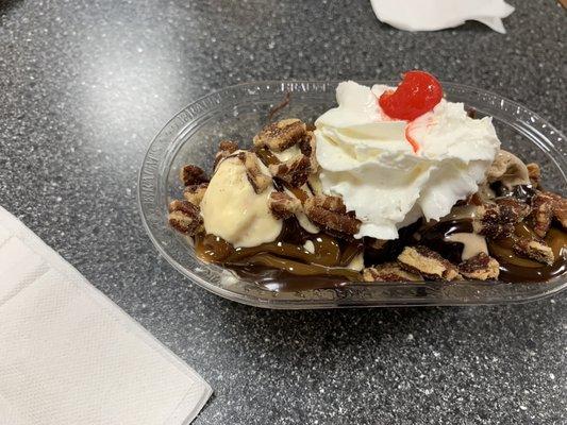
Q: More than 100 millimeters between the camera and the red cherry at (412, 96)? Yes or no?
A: Yes
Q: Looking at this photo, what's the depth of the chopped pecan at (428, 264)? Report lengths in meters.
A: It's about 0.31 meters away.
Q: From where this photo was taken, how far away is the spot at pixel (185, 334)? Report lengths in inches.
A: 13 inches.
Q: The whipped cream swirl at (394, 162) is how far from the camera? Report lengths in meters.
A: Approximately 0.31 meters.
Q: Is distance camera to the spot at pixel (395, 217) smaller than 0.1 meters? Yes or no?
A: No
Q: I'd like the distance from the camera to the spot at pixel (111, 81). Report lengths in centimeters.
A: Roughly 40 centimeters from the viewpoint.
